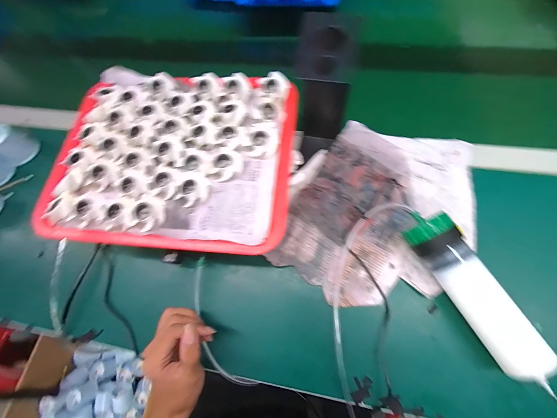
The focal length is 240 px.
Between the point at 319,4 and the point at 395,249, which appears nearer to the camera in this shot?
the point at 395,249

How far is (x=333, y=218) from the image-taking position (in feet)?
1.187

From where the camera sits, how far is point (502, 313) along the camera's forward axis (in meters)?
0.270

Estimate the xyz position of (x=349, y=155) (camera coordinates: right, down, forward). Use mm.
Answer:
(114, -86, 383)

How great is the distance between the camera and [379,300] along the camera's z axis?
12.83 inches

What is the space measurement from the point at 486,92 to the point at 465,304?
60.8 cm

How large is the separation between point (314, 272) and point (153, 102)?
351mm

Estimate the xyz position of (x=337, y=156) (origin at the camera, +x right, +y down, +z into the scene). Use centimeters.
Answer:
(9.4, -8.4, 38.1)

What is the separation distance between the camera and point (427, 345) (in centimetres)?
31.1

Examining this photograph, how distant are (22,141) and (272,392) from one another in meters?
0.655

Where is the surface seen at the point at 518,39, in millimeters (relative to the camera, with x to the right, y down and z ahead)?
(514, -363, 511)

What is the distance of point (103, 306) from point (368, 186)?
44.8cm

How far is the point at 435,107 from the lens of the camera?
0.678m

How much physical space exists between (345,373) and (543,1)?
2.699 ft

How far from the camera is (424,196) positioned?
1.196 ft

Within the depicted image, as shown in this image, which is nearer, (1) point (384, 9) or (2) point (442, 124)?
(1) point (384, 9)

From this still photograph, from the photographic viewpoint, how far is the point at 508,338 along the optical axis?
0.267 m

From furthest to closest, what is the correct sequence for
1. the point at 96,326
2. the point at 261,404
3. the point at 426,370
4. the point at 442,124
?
the point at 442,124, the point at 261,404, the point at 96,326, the point at 426,370

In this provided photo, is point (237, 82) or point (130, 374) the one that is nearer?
point (237, 82)

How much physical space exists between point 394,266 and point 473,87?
0.590m

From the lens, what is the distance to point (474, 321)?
289mm

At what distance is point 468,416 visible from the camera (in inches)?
11.18

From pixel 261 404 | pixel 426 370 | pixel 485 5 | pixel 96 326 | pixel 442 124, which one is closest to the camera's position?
pixel 426 370
